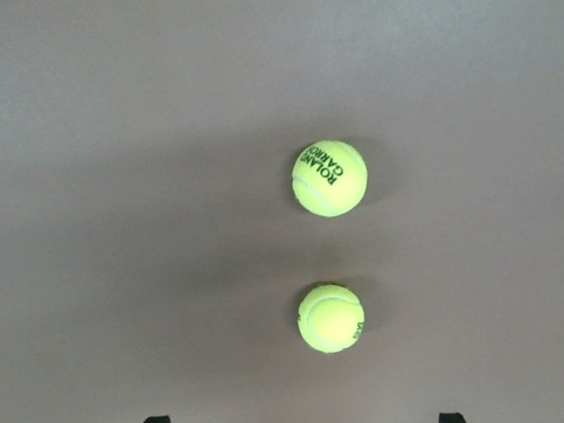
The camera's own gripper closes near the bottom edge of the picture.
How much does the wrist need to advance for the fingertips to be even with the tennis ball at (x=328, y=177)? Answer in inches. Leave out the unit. 9.0
